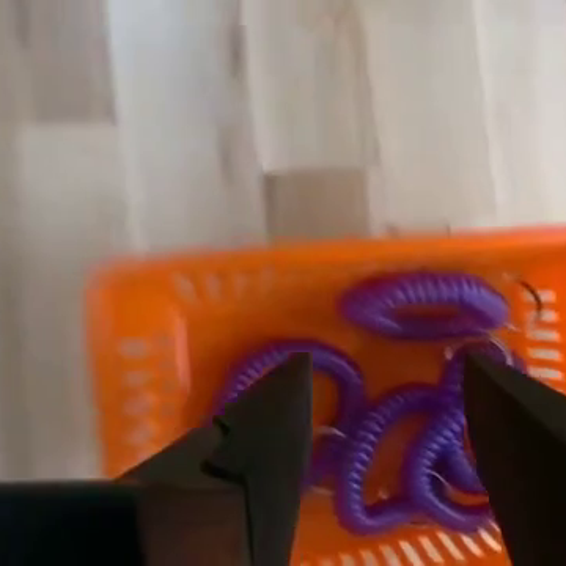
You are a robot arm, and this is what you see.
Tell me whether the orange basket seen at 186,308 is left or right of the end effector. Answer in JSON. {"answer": "left"}
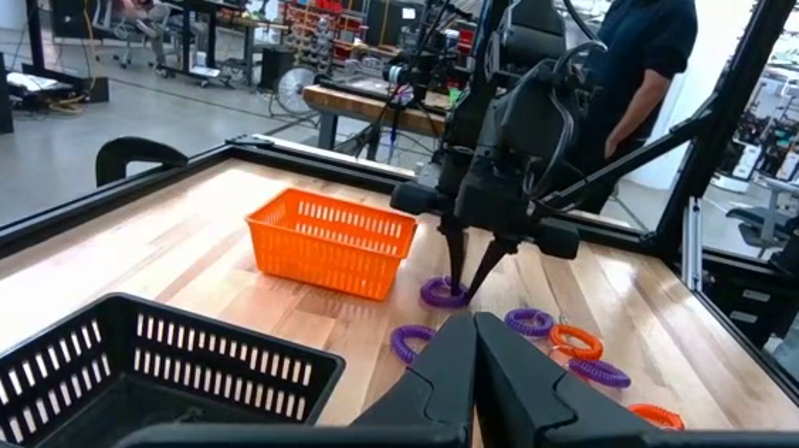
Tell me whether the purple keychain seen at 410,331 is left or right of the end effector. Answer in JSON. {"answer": "left"}
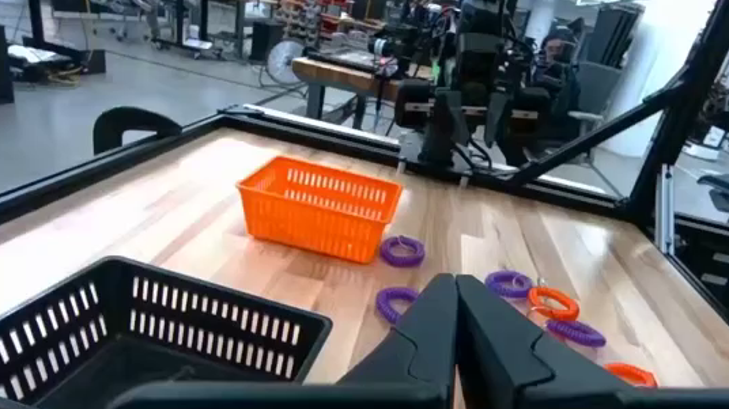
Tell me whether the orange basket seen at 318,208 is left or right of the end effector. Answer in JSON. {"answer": "left"}
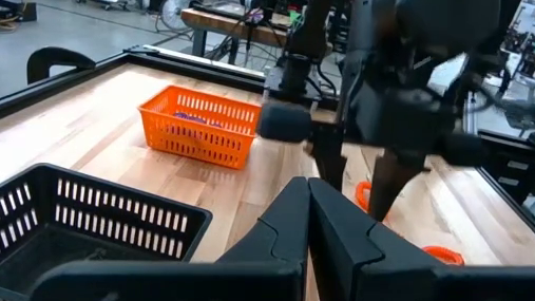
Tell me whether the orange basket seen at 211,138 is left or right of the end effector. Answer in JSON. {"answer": "left"}
